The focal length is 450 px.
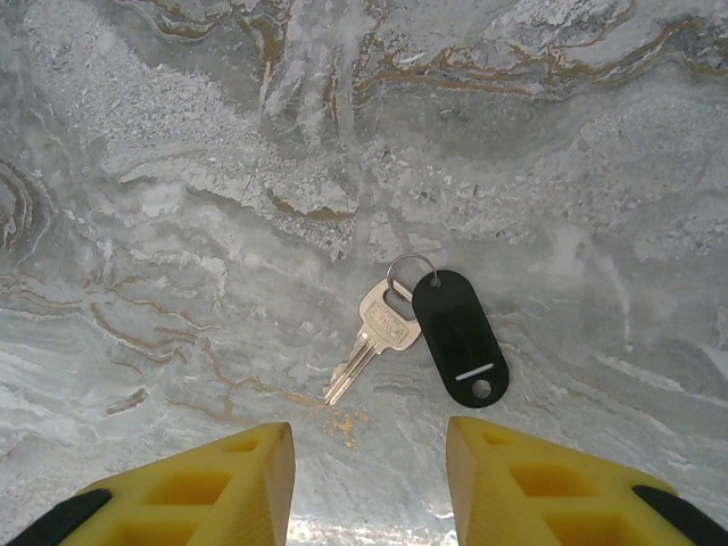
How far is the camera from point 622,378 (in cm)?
13.9

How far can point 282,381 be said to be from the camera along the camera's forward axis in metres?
0.17

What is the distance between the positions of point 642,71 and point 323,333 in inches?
5.60

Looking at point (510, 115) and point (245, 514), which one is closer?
point (245, 514)

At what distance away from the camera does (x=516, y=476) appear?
0.07 m

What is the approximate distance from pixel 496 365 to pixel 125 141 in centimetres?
19.5

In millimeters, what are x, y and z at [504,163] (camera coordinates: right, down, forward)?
(49, -39, 156)

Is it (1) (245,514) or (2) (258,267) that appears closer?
(1) (245,514)

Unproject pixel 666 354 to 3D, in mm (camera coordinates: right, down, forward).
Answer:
(93, 25, 136)

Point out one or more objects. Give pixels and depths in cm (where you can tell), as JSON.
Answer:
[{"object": "tabletop", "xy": [171, 171], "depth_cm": 20.1}, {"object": "black tag", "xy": [458, 333], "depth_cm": 15.3}, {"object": "small ring", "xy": [410, 271]}]

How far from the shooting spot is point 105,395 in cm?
20.1

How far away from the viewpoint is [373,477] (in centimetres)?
16.0

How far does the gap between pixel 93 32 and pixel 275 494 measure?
250mm

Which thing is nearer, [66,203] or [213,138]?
[213,138]

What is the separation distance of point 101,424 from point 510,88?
22.2cm

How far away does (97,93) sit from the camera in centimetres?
21.9

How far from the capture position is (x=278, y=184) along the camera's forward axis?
183 mm

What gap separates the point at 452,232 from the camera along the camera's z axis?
15.9cm
